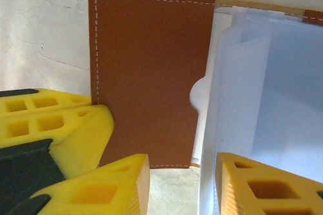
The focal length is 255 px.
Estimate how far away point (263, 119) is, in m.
0.130
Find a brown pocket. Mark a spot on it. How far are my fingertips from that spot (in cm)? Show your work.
Where the fingertips would meet: pixel (181, 167), depth ≈ 9.3 cm
Brown pocket: pixel (148, 77), depth ≈ 12.9 cm
Forward = object depth - fingertip depth = 12.9 - 9.3 = 3.6 cm
Right of the fingertips ≈ -1.7 cm
Down from the fingertips ≈ -3.2 cm
Distance = sqrt(forward^2 + right^2 + down^2) = sqrt(3.6^2 + (-1.7)^2 + (-3.2)^2) = 5.1 cm
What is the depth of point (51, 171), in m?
0.099
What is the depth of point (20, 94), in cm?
12.8
